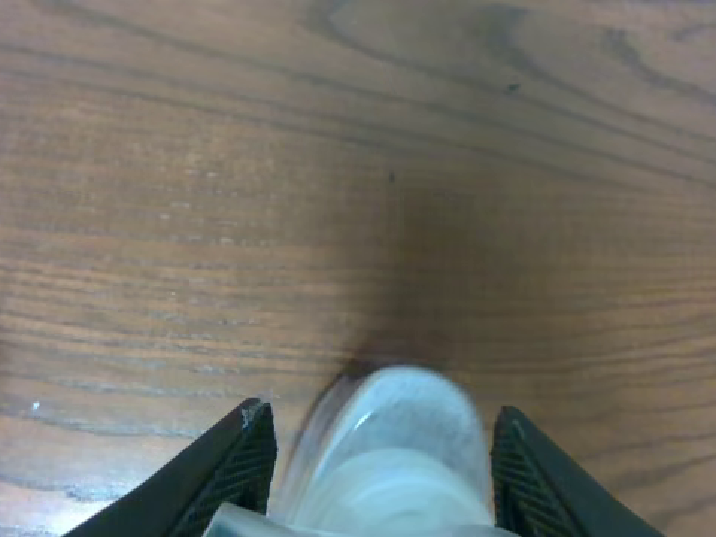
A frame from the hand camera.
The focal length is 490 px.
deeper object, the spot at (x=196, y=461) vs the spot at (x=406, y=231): spot at (x=406, y=231)
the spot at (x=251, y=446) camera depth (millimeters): 99
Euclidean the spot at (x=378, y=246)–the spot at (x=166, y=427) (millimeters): 123
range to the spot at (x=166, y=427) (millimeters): 209
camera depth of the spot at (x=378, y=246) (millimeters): 233
